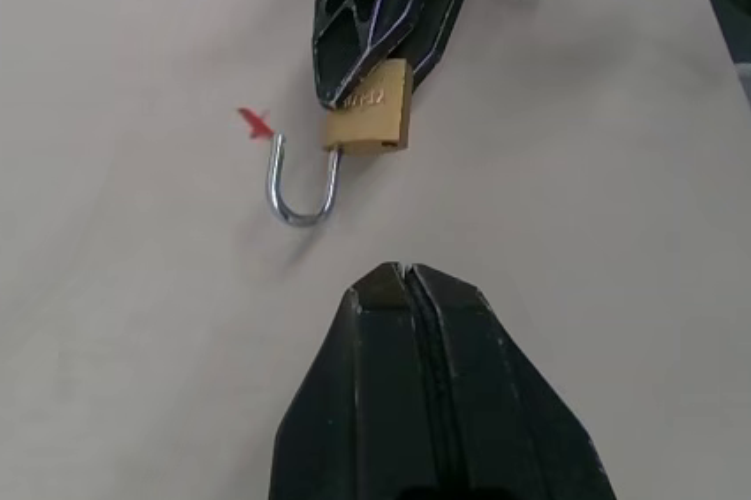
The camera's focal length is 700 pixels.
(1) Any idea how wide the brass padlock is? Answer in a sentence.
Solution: The real width of the brass padlock is roughly 17 millimeters.
